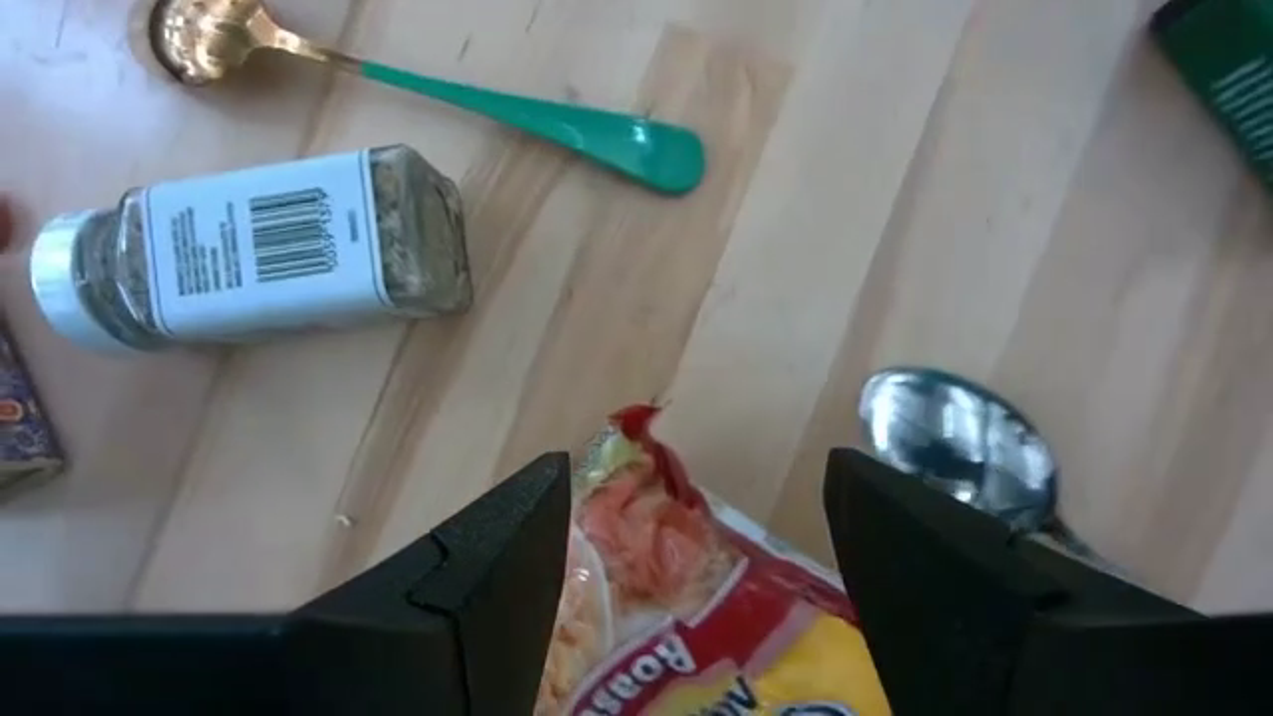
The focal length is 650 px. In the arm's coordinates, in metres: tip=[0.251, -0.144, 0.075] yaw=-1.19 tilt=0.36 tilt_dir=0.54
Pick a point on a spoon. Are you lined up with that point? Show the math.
Spoon: pixel (205, 32)
Going straight down, the gripper lands at: (694, 427)
Offset right in the picture ≈ -0.146 m
Offset up in the picture ≈ 0.121 m
Picture right, in the arm's axes = (cos(yaw), sin(yaw)) = (cos(-1.19), sin(-1.19)) = (0.372, -0.928)
Picture up, in the arm's axes = (-sin(yaw), cos(yaw)) = (0.928, 0.372)
Move = offset right × picture right + offset up × picture up = -0.146 × (0.372, -0.928) + 0.121 × (0.928, 0.372) = (0.058, 0.180) m
New position = tip + move = (0.251, -0.144) + (0.058, 0.180) = (0.309, 0.036) m
Distance to move = √(0.058² + 0.180²) = 0.189 m
Lined up (within 0.02 m)? 0.189 ≥ 0.02, so no
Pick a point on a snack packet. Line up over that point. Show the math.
Snack packet: pixel (705, 627)
Going straight down, the gripper lands at: (694, 427)
Offset right in the picture ≈ 0.002 m
Offset up in the picture ≈ -0.043 m
Picture right, in the arm's axes = (cos(yaw), sin(yaw)) = (cos(-1.19), sin(-1.19)) = (0.372, -0.928)
Picture up, in the arm's axes = (-sin(yaw), cos(yaw)) = (0.928, 0.372)
Move = offset right × picture right + offset up × picture up = 0.002 × (0.372, -0.928) + (-0.043) × (0.928, 0.372) = (-0.039, -0.018) m
New position = tip + move = (0.251, -0.144) + (-0.039, -0.018) = (0.212, -0.162) m
Distance to move = √((-0.039)² + (-0.018)²) = 0.043 m
Lined up before moving (within 0.02 m)? 0.043 ≥ 0.02, so no
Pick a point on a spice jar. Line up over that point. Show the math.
Spice jar: pixel (311, 241)
Going straight down, the gripper lands at: (694, 427)
Offset right in the picture ≈ -0.097 m
Offset up in the picture ≈ 0.051 m
Picture right, in the arm's axes = (cos(yaw), sin(yaw)) = (cos(-1.19), sin(-1.19)) = (0.372, -0.928)
Picture up, in the arm's axes = (-sin(yaw), cos(yaw)) = (0.928, 0.372)
Move = offset right × picture right + offset up × picture up = -0.097 × (0.372, -0.928) + 0.051 × (0.928, 0.372) = (0.011, 0.109) m
New position = tip + move = (0.251, -0.144) + (0.011, 0.109) = (0.262, -0.035) m
Distance to move = √(0.011² + 0.109²) = 0.110 m
Lined up before moving (within 0.02 m)? 0.110 ≥ 0.02, so no
